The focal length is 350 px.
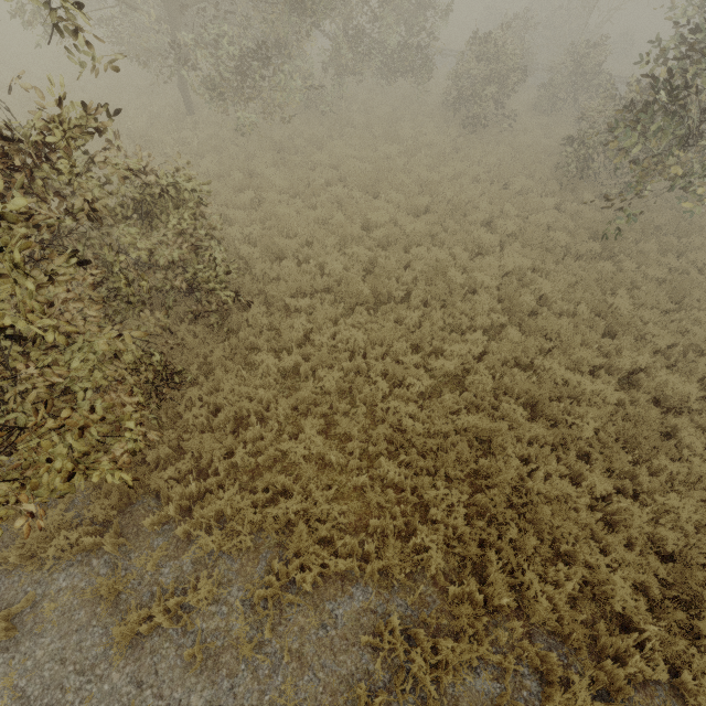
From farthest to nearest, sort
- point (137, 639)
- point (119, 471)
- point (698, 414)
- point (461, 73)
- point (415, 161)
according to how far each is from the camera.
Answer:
point (461, 73) > point (415, 161) > point (698, 414) > point (137, 639) > point (119, 471)

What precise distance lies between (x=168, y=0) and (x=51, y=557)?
53.7 ft

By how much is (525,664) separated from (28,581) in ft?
22.0

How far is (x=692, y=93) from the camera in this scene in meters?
7.48

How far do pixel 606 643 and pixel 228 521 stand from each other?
5580 millimetres

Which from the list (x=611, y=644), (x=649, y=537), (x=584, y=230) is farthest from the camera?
(x=584, y=230)

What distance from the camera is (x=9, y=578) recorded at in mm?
4738

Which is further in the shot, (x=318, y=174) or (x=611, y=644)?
(x=318, y=174)

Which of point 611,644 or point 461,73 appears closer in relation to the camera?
point 611,644

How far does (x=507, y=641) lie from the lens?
15.8ft

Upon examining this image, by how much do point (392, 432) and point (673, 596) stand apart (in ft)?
16.2

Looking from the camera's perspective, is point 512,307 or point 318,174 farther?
point 318,174

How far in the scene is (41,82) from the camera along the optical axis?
16.4 meters

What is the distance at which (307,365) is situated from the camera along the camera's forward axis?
7.26 m

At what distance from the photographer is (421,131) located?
15148 millimetres

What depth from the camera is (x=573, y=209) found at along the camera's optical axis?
12164 mm

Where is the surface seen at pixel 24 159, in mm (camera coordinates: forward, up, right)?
(3449, 1892, -3207)

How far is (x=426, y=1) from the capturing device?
52.1 ft

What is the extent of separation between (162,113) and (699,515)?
68.4 ft

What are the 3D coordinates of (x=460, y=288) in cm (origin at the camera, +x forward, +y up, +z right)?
(920, 168, 280)

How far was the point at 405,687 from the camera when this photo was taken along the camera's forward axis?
4.40 meters
